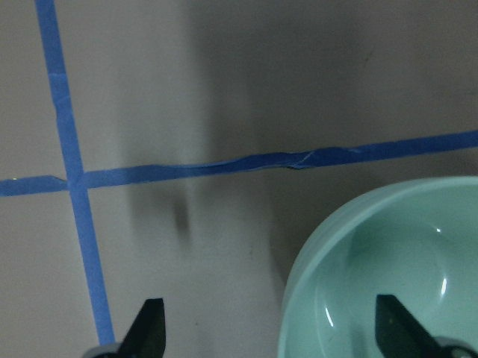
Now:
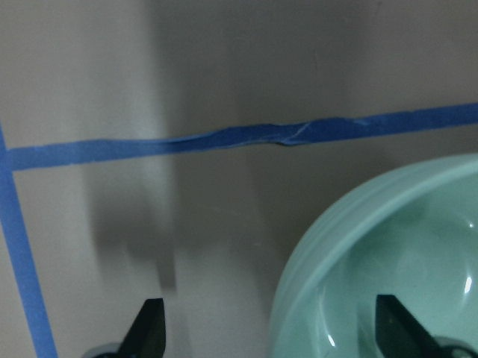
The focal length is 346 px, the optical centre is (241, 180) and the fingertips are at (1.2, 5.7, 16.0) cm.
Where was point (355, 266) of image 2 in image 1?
[350, 265]
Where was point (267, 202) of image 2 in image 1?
[279, 213]
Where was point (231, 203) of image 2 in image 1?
[251, 213]
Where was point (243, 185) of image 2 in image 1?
[261, 199]
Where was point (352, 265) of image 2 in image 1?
[348, 264]
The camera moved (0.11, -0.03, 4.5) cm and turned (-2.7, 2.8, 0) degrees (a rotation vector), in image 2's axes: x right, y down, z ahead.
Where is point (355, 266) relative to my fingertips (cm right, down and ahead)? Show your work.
In image 1: (350, 265)
Lens distortion: small
Corrected for the turn = (350, 265) rotated by (2.7, -2.8, 0) degrees = (331, 247)
Shift in x = 331 − 355 = -24 px
Pixels from centre = 331 − 241 = 90 px
Depth = (focal length × move right − pixels from centre × move ahead) / shift = (346 × 0.11 − 90 × 4.5) / (-24) = (38.06 − 405) / (-24) = -366.94 / (-24) = 15.3 cm
Right of the camera = (x − centre x) × depth / focal length = (355 − 241) × 15.3 / 346 = 5.0 cm
Down from the camera = (y − centre y) × depth / focal length = (266 − 180) × 15.3 / 346 = 3.8 cm
From the fingertips = (right, down, depth) − fingertips = (5.0, 3.8, 15.3) − (1.2, 5.7, 16.0) = (3.8, -1.9, -0.7) cm
Between the fingers? no
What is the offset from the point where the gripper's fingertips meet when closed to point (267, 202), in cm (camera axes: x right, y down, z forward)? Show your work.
In image 1: (279, 213)
Lens distortion: small
Corrected for the turn = (279, 213) rotated by (2.7, -2.8, 0) degrees = (262, 197)
Shift in x = 262 − 267 = -5 px, too small to triangulate
Depth by eye ≈ 16.3 cm
Right of the camera = (x − centre x) × depth / focal length = (267 − 241) × 16.3 / 346 = 1.2 cm
Down from the camera = (y − centre y) × depth / focal length = (202 − 180) × 16.3 / 346 = 1.0 cm
From the fingertips = (right, down, depth) − fingertips = (1.2, 1.0, 16.3) − (1.2, 5.7, 16.0) = (0.0, -4.7, 0.3) cm
Between the fingers? no
